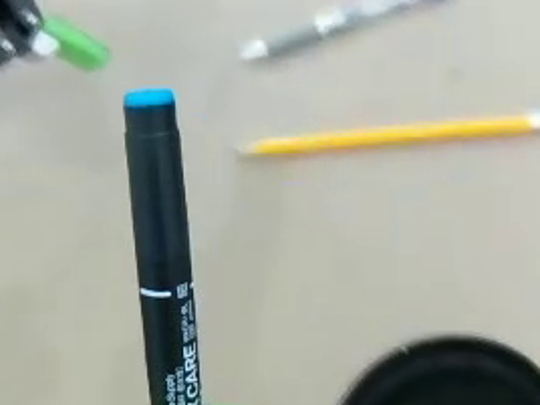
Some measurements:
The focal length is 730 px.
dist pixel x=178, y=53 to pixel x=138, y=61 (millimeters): 30
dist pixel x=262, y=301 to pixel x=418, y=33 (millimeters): 189
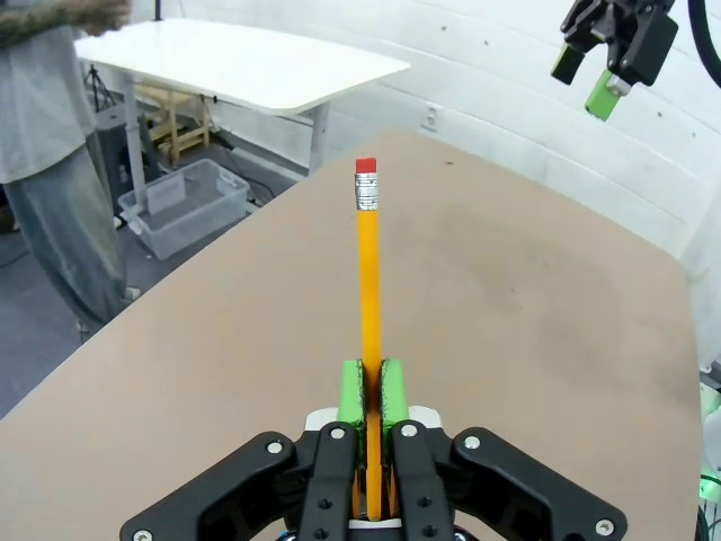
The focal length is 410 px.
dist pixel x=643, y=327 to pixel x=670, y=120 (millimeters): 1172
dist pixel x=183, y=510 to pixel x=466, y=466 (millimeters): 67
